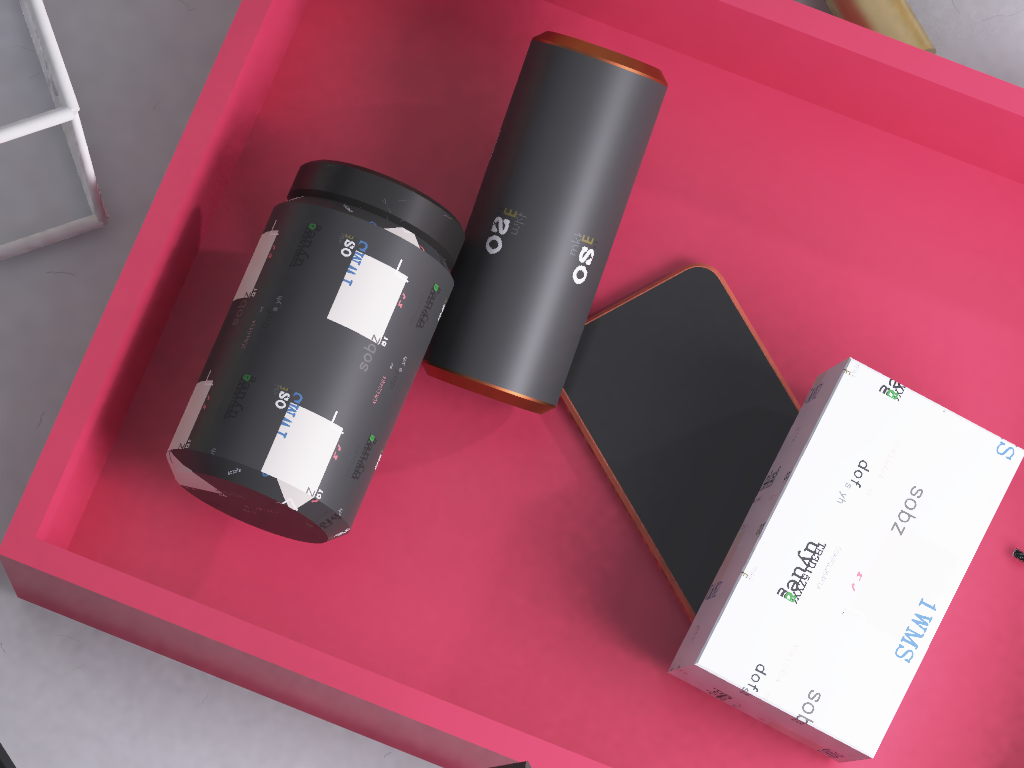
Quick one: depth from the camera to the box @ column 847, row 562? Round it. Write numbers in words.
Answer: One hundred sixty centimetres
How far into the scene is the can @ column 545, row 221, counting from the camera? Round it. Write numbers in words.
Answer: One hundred sixty-four centimetres
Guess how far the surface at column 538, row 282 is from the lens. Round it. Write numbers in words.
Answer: One hundred sixty-four centimetres
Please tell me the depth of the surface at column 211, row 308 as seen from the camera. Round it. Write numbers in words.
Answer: One hundred seventy centimetres
